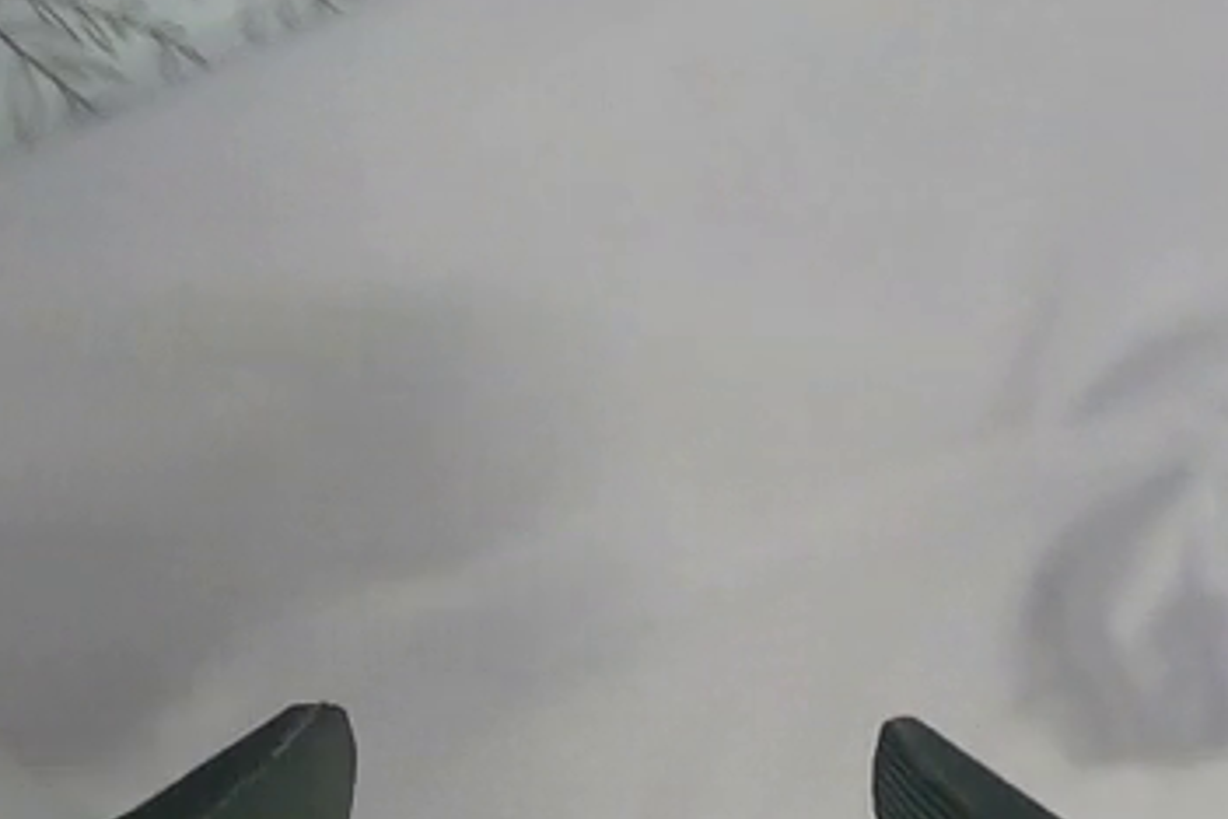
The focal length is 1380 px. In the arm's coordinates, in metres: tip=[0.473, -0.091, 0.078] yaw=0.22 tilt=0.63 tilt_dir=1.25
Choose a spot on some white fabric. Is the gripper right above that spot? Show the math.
White fabric: at (1086, 271)
Spot straight below the gripper: (473, 576)
Error right in the picture: about 0.098 m
Error up in the picture: about 0.039 m
Picture right, in the arm's axes = (cos(yaw), sin(yaw)) = (cos(0.22), sin(0.22)) = (0.976, 0.218)
Picture up, in the arm's axes = (-sin(yaw), cos(yaw)) = (-0.218, 0.976)
Move = error right * picture right + error up * picture up = 0.098 * (0.976, 0.218) + 0.039 * (-0.218, 0.976) = (0.087, 0.059) m
New position = tip + move = (0.473, -0.091) + (0.087, 0.059) = (0.560, -0.032) m
Length of the move = sqrt(0.087^2 + 0.059^2) = 0.105 m
Lined up (within 0.02 m)? 0.105 >= 0.02, so no
